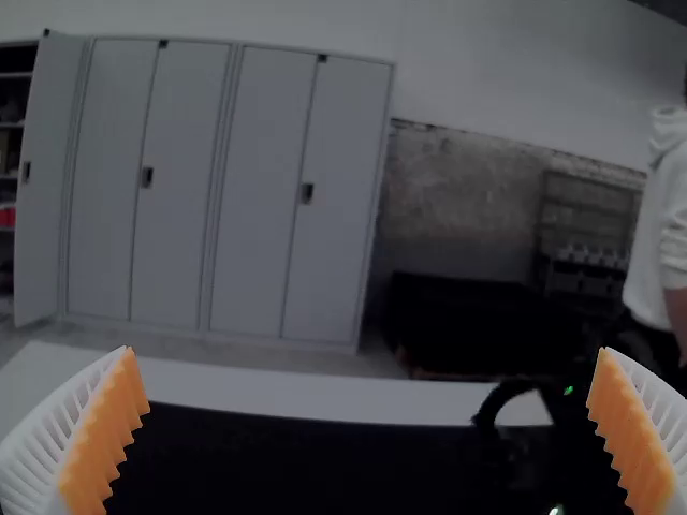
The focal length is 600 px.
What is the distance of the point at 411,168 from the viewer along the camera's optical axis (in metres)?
3.97

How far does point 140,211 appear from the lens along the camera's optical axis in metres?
3.19

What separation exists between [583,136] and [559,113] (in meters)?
0.27

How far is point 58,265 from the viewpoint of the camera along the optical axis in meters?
3.20

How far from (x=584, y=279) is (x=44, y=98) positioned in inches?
151.42

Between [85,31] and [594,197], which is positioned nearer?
[85,31]

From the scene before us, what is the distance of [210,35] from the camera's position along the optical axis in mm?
3329

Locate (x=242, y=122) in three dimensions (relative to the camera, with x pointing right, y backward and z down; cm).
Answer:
(-74.5, -317.3, -81.6)

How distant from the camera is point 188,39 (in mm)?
3079

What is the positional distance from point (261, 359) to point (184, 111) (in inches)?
58.64

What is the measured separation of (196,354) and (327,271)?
882 millimetres

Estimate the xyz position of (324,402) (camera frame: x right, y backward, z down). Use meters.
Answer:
(-0.090, -1.049, 0.244)

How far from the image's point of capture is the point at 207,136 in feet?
10.39

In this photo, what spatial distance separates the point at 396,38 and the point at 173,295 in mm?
2180

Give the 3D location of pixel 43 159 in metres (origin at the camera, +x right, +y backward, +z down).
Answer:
(-1.943, -2.898, -0.638)

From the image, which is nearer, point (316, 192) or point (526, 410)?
point (526, 410)

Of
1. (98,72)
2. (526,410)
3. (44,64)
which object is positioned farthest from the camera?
(98,72)

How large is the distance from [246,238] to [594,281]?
8.231 ft

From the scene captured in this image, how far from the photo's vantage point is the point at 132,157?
314.2 centimetres

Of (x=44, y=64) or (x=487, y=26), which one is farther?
(x=487, y=26)

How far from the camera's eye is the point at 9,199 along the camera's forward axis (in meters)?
3.22

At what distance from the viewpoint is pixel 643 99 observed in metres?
4.09

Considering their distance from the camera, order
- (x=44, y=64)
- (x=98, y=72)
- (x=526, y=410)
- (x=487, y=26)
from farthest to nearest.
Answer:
(x=487, y=26), (x=98, y=72), (x=44, y=64), (x=526, y=410)
